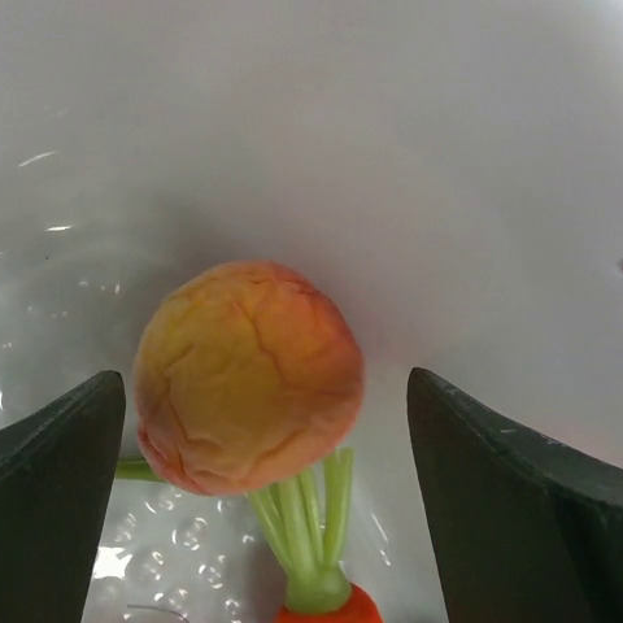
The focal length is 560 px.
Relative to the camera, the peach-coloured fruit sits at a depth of 135mm.
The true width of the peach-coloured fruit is 58mm.
